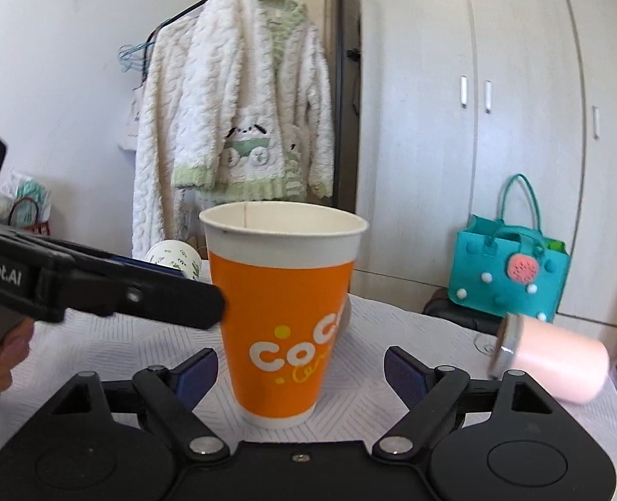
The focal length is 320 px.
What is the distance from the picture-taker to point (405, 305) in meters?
0.983

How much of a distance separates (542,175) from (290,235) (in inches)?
35.75

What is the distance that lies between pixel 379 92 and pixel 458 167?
12.72 inches

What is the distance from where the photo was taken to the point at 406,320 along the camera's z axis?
0.344m

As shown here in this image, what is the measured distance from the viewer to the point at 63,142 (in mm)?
980

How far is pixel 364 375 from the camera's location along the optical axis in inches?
9.73

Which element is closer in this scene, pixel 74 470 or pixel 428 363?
pixel 74 470

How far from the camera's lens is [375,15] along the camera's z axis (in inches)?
31.67

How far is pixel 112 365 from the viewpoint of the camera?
22.9cm

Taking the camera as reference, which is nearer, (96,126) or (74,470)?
(74,470)

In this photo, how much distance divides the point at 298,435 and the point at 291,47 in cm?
93.5

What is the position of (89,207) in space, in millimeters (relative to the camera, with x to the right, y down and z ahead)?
(-945, -209, 1153)

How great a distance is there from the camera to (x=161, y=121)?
85.2cm

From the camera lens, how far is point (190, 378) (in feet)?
0.336

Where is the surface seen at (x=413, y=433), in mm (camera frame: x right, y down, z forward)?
(22, 38, 57)

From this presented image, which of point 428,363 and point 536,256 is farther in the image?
point 536,256

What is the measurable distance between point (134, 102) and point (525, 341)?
4.983 feet

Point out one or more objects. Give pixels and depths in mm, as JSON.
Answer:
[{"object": "white tablecloth", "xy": [382, 410], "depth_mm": 206}]
